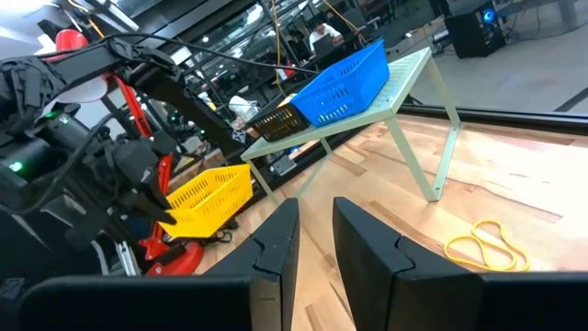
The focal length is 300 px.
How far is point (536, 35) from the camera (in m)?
2.929
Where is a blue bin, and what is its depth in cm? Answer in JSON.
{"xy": [337, 96], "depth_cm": 40.7}
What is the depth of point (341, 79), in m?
0.388
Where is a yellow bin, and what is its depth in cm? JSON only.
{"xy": [211, 197], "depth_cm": 43.5}
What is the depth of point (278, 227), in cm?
8.0
